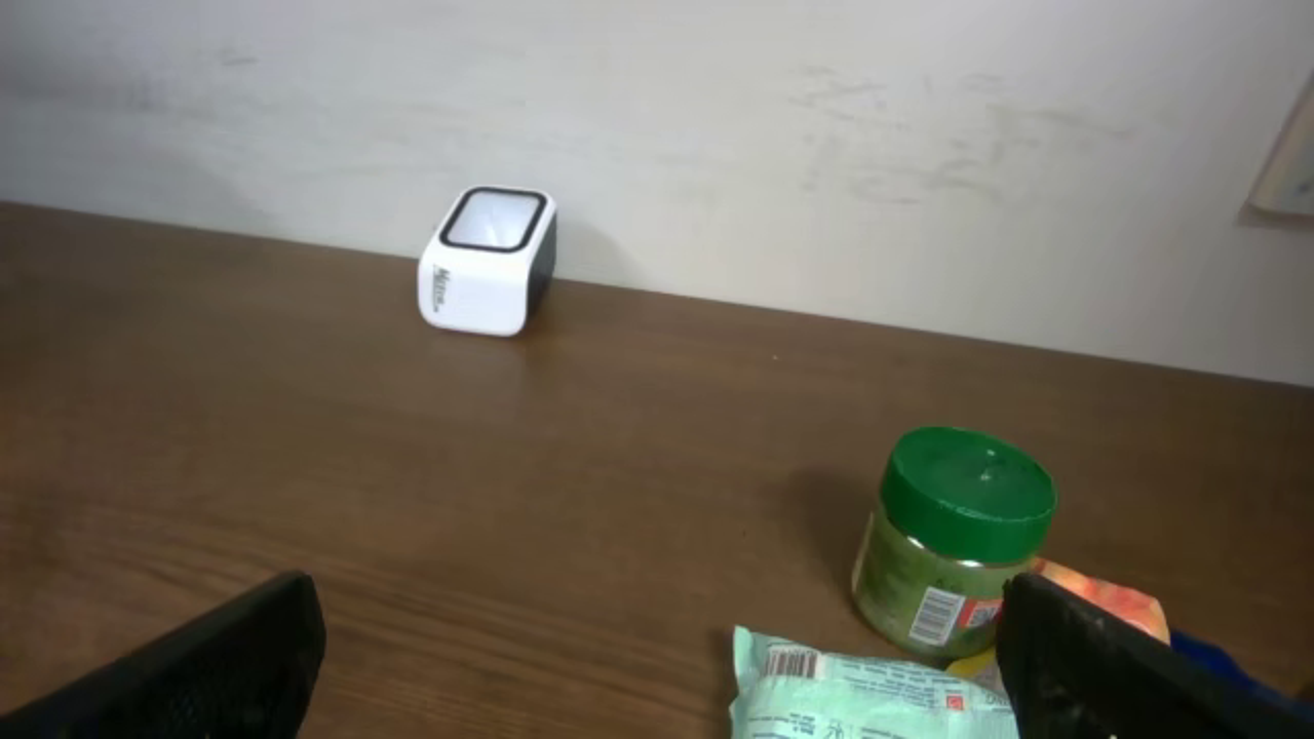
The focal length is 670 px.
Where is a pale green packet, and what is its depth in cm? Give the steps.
Location: (873, 688)
Opposite edges: (736, 682), (974, 682)
Span in pixels = 974 - 736 = 238 px
Physical span ≈ 8.5 cm
Distance from the camera = focal length × physical span / span in pixels = 670 × 8.5 / 238 = 23.9 cm
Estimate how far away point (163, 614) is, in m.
0.289
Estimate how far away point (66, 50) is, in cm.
65.1
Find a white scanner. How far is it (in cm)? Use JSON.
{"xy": [489, 261], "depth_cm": 51.9}
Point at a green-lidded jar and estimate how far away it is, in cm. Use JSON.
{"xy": [959, 542], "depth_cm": 25.9}
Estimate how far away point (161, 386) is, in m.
0.443
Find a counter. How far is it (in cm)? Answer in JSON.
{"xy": [411, 473], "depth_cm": 38.4}
